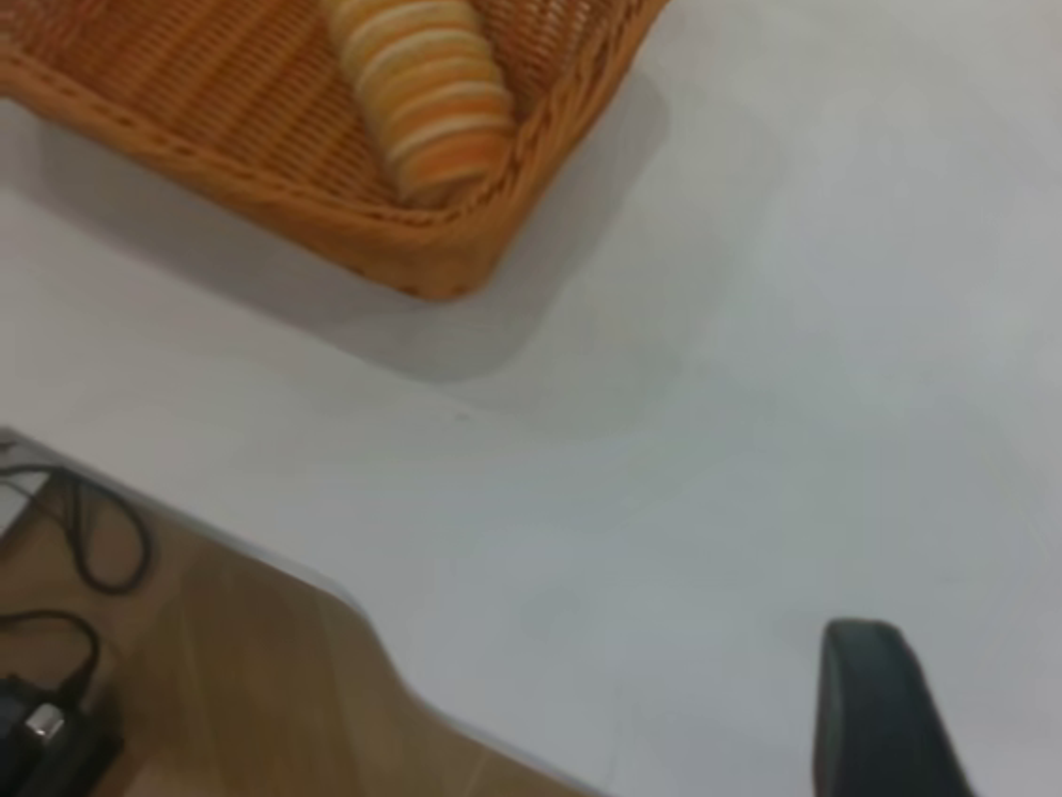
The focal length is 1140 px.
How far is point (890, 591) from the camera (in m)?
0.45
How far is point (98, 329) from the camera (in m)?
0.48
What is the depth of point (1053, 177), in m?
0.55
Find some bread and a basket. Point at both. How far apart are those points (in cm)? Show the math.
Bread: pixel (416, 70), depth ≈ 47.7 cm
Basket: pixel (284, 126), depth ≈ 52.3 cm
Gap across the image ≈ 6.8 cm
Depth gap = 52.3 - 47.7 = 4.6 cm
Distance = √(gap across the image² + depth gap²) = √(6.8² + 4.6²) = 8.2 cm
